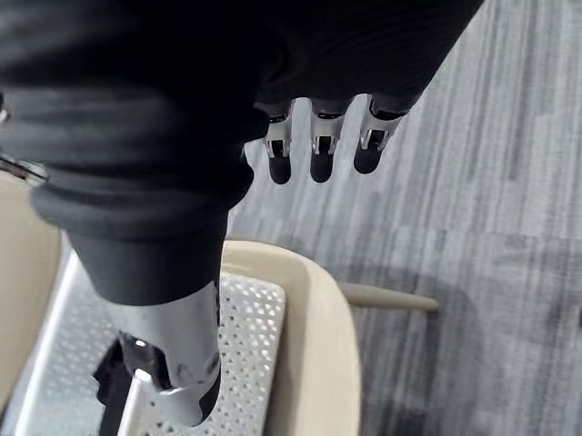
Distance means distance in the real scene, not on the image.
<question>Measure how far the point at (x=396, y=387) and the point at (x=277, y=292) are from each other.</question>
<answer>44.5 centimetres</answer>
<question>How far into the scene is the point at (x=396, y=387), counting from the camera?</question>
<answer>55.5 centimetres</answer>
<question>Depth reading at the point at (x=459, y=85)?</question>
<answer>64.0 centimetres</answer>
